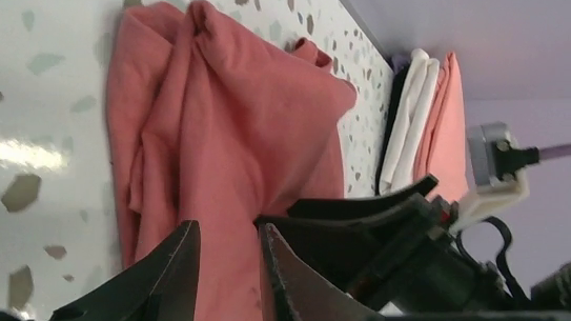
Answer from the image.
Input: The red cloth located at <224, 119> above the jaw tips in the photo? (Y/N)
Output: Y
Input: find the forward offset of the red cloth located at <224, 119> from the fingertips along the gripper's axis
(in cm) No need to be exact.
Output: 10cm
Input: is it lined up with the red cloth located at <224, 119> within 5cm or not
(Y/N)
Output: Y
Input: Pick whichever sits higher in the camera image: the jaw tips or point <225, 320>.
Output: the jaw tips
